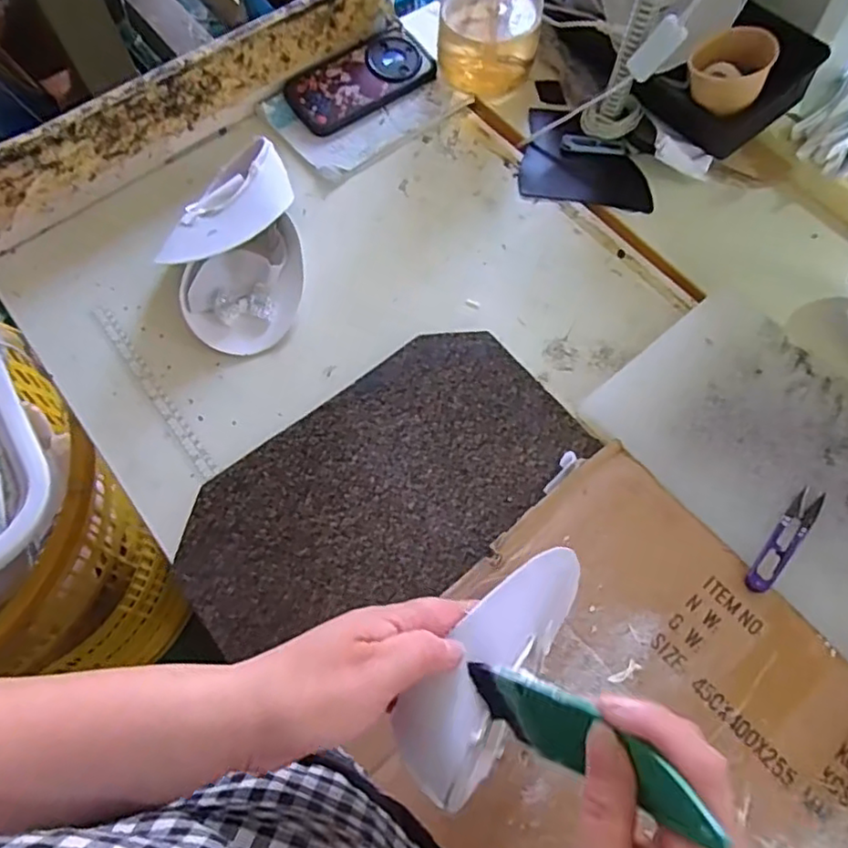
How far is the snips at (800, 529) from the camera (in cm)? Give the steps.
Opposite edges: (821, 493), (758, 593)
Physical size across the view ~ 9.1 cm
Size in the image = sqrt((821 - 758)**2 + (593 - 493)**2) = 118 px
Focal length ~ 620 px
Distance from the camera = focal length * physical size / size in the image = 620 * 9.1 / 118 = 47.8 cm
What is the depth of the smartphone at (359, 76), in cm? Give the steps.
Opposite edges: (295, 115), (421, 47)
Physical size across the view ~ 16.5 cm
Size in the image = sqrt((421 - 295)**2 + (115 - 47)**2) = 143 px
Distance from the camera = focal length * physical size / size in the image = 620 * 16.5 / 143 = 71.5 cm
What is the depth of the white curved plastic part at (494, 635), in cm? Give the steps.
Opposite edges: (578, 558), (410, 774)
Physical size across the view ~ 15.5 cm
Size in the image = sqrt((578 - 410)**2 + (774 - 558)**2) = 274 px
Distance from the camera = focal length * physical size / size in the image = 620 * 15.5 / 274 = 35.1 cm
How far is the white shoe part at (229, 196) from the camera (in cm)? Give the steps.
Opposite edges: (155, 263), (277, 152)
Physical size across the view ~ 16.1 cm
Size in the image = sqrt((277 - 155)**2 + (263 - 152)**2) = 165 px
Distance from the camera = focal length * physical size / size in the image = 620 * 16.1 / 165 = 60.5 cm
